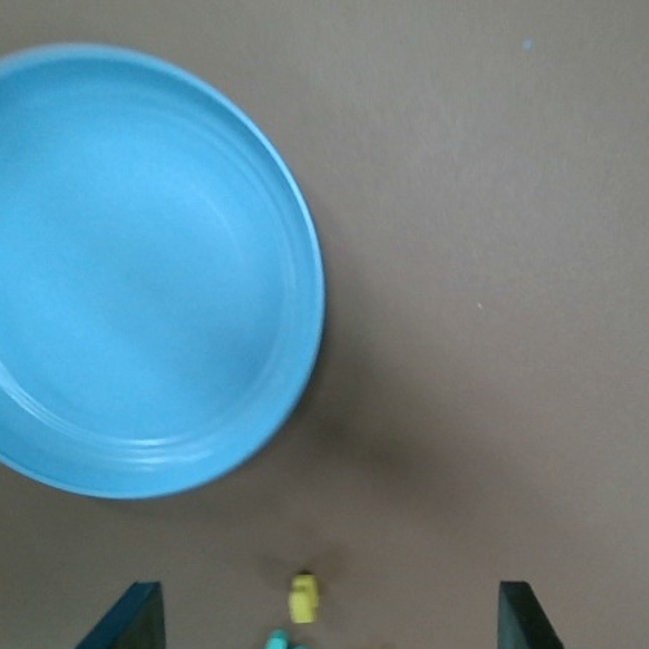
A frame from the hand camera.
The lateral shift required before the jaws line up with the blue plate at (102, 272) is 118 mm to the left.
The camera is separated from the blue plate by 285 mm.
In the wrist camera frame, the gripper points at the blue plate by going up.
